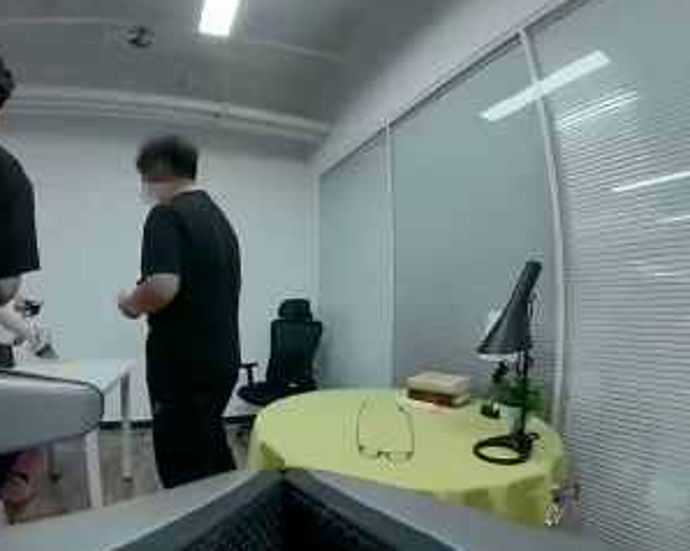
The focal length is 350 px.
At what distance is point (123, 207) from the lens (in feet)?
8.368

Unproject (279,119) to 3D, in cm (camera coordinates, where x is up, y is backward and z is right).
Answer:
(135.2, -282.9, -53.8)

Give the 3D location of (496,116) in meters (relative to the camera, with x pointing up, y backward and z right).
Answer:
(0.764, -1.598, 0.750)

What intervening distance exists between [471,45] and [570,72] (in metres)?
0.661

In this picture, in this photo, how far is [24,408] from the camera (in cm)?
9.8

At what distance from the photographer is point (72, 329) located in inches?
89.20

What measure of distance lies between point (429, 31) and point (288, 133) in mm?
1494

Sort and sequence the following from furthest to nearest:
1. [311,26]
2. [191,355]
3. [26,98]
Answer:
[311,26] → [26,98] → [191,355]

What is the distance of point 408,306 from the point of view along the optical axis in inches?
83.46

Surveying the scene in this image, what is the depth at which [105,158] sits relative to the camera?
98.30 inches

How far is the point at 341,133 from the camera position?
294.5cm

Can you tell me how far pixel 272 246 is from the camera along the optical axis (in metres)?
3.167

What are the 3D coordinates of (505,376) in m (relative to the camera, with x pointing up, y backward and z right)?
(-0.365, -1.238, 0.602)

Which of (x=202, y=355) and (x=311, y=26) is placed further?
(x=311, y=26)

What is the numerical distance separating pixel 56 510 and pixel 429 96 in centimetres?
311.9

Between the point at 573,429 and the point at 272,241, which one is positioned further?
the point at 272,241

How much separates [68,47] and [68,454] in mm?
3425

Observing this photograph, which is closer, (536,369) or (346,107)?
(536,369)

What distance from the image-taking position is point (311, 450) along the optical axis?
0.860 metres

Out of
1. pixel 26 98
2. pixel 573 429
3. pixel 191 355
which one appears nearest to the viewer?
pixel 191 355

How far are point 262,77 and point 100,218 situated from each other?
202.1 cm

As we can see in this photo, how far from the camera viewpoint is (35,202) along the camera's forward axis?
2.178 metres

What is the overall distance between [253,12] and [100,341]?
3.096 m
